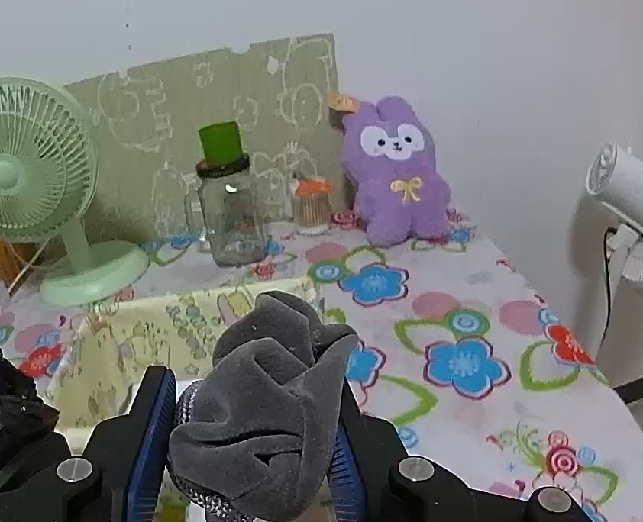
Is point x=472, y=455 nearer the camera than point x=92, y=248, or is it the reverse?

Point x=472, y=455, by the look of it.

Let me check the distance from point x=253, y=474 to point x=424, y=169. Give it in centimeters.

Roughly 59.0 cm in a straight line.

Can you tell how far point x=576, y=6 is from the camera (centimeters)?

Around 65.5 cm.

